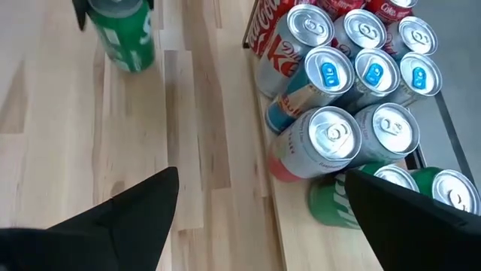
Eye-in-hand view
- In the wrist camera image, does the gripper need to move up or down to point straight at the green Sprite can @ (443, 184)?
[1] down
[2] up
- 1
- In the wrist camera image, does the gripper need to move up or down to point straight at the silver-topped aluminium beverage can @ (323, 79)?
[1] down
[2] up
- 2
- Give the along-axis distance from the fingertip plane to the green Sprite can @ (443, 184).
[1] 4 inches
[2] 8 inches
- 1
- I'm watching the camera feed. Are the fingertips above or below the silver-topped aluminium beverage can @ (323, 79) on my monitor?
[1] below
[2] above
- 1
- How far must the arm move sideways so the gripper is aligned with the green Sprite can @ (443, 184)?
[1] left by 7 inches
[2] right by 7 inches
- 2
